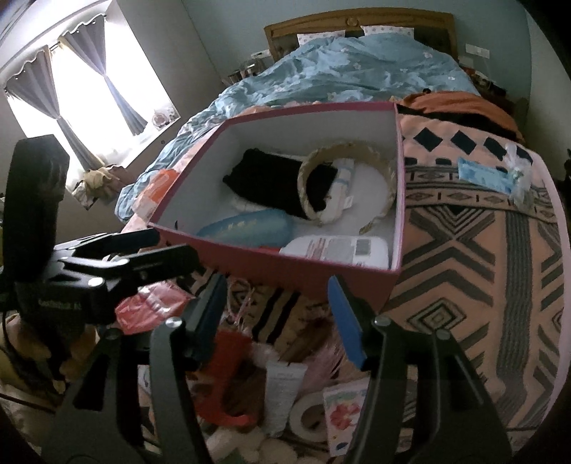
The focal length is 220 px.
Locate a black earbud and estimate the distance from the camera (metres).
I'd need a view that shows the black earbud, and this one doesn't.
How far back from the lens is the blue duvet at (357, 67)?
Approximately 0.891 metres.
